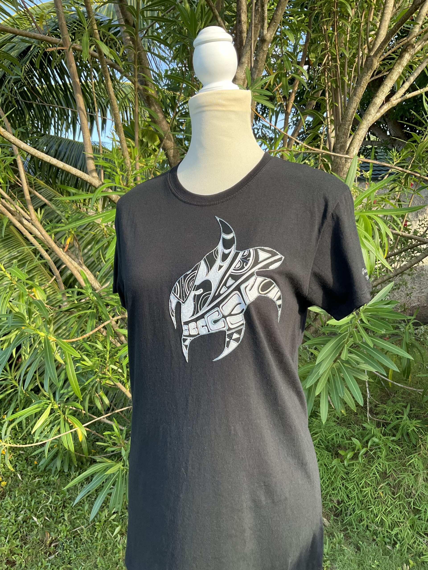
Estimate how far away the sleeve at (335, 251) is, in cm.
79.7
